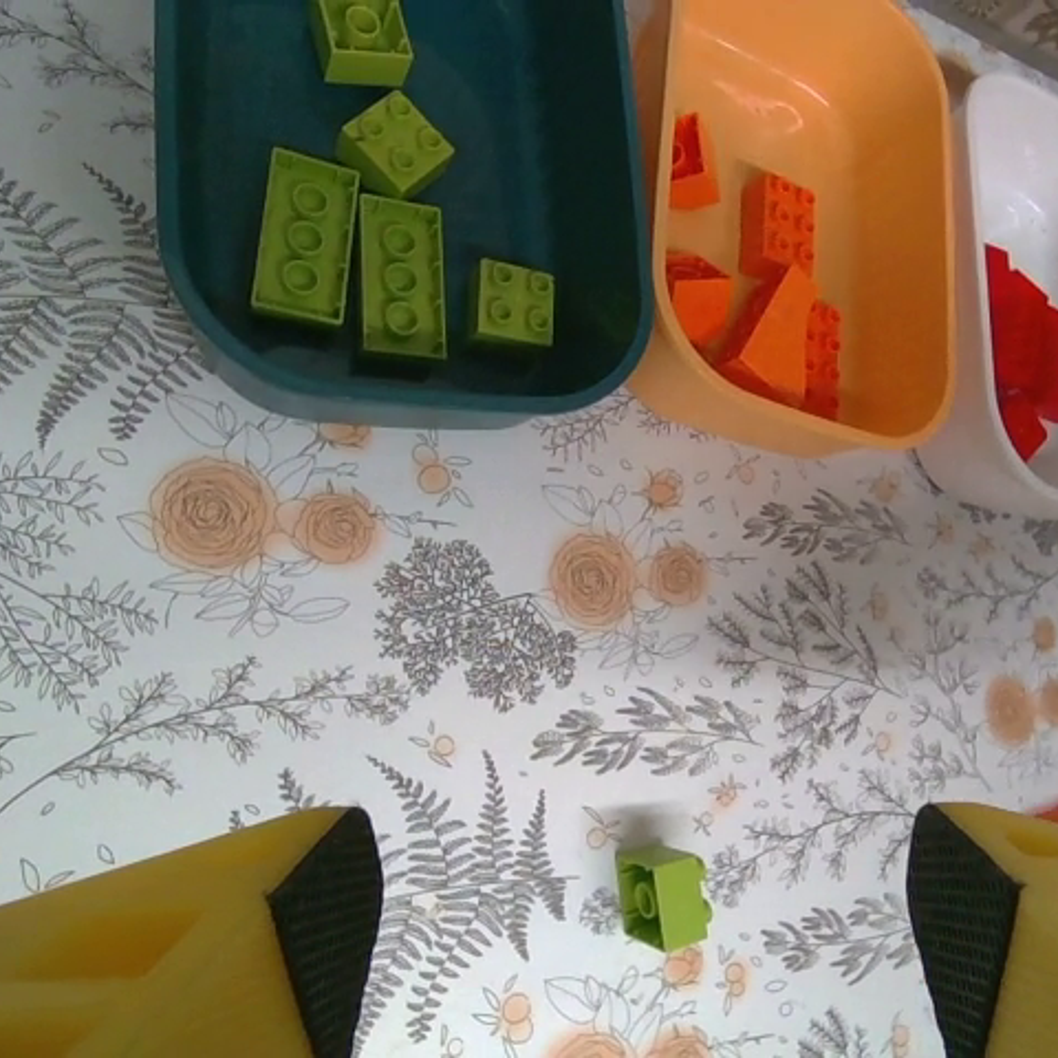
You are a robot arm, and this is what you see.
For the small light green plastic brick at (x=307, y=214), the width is 0.033 m.
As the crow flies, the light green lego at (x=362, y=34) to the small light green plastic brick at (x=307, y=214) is 0.079 m.
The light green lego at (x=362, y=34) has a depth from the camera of 0.328 m.
